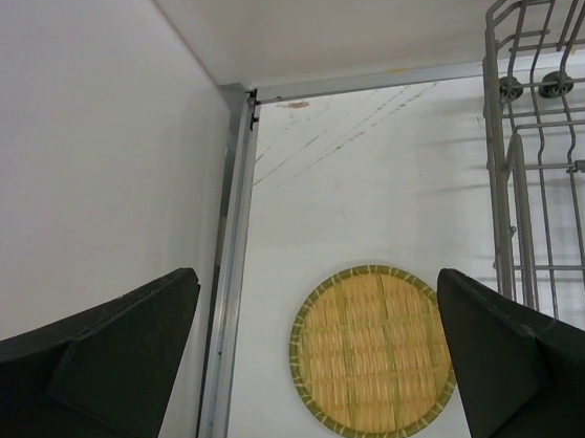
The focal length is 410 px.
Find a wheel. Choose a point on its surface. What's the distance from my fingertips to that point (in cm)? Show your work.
Where the fingertips would meet: at (321, 277), depth ≈ 14.9 cm
Wheel: at (562, 83), depth ≈ 45.0 cm
Ahead = object depth − fingertip depth = 45.0 − 14.9 = 30.1 cm
Right of the fingertips ≈ 25.5 cm
Down from the fingertips ≈ -18.2 cm
Distance = √(ahead² + right² + down²) = √(30.1² + 25.5² + (-18.2)²) = 43.4 cm
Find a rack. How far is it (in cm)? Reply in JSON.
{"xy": [577, 67], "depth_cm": 45.5}
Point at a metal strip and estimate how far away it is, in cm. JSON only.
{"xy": [213, 429], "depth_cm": 50.2}
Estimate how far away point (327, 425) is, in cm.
40.7
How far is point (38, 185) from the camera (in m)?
0.329
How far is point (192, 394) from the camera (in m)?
0.519
